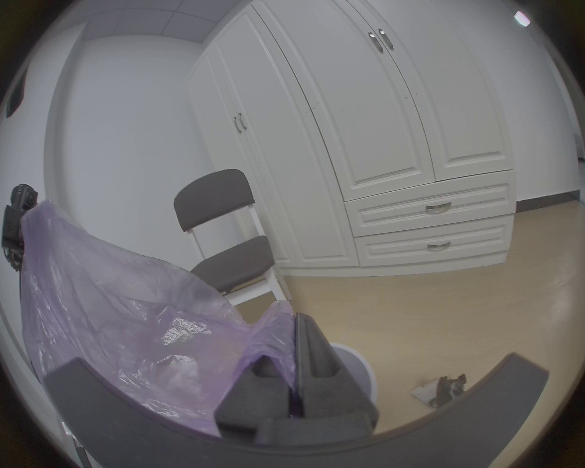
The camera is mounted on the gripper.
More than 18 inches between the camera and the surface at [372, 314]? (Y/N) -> Y
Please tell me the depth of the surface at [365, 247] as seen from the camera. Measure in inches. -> Its depth is about 29.5 inches.
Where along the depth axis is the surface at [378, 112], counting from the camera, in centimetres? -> 46.4 centimetres or so.
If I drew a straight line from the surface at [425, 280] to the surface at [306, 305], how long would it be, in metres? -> It's about 0.623 metres.
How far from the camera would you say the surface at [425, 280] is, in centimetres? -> 60.8 centimetres.
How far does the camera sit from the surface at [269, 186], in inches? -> It's 34.4 inches away.
